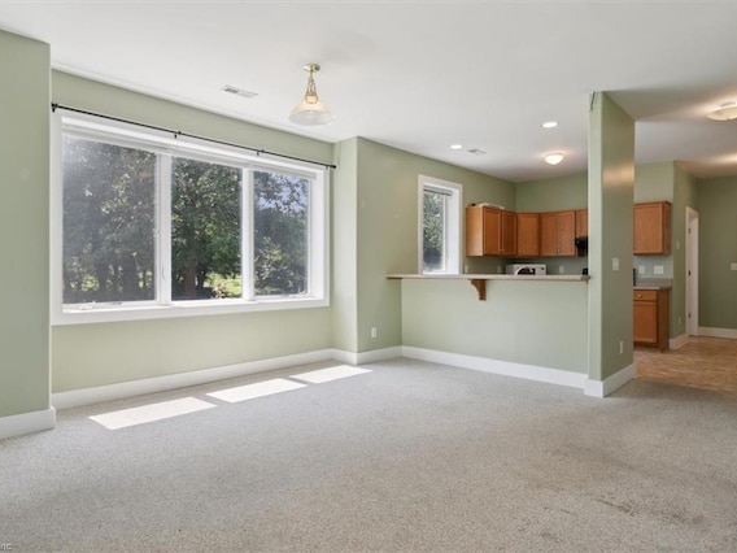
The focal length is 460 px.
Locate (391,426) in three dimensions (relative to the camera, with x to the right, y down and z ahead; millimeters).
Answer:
(163, 1059, 3252)

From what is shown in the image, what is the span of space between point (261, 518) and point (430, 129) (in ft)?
13.9

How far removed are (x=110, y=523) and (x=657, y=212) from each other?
6.98 meters

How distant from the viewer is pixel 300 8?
9.06ft

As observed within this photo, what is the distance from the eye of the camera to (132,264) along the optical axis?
4202 millimetres

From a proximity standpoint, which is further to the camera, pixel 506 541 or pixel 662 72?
pixel 662 72

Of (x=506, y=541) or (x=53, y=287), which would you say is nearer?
(x=506, y=541)

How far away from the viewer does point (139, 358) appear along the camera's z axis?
4.14 metres

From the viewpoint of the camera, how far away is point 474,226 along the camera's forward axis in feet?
23.2

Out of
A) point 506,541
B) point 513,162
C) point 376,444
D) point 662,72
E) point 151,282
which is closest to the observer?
point 506,541

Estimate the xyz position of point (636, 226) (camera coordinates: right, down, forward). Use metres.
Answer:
(3.87, -0.72, 6.52)

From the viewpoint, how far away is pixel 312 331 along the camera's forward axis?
217 inches

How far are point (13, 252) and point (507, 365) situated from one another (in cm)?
432

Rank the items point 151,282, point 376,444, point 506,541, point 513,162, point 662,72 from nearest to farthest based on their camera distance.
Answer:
1. point 506,541
2. point 376,444
3. point 662,72
4. point 151,282
5. point 513,162

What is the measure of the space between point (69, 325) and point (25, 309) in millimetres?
577

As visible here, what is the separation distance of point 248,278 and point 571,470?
363 cm

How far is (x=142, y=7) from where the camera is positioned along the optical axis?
2.78m

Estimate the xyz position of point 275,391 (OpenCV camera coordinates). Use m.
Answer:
(-0.84, 1.05, 4.24)

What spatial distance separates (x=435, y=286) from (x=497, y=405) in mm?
2037

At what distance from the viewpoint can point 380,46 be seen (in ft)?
10.5

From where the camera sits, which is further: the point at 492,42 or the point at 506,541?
the point at 492,42

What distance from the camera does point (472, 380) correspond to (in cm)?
454

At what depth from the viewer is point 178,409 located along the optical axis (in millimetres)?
3716
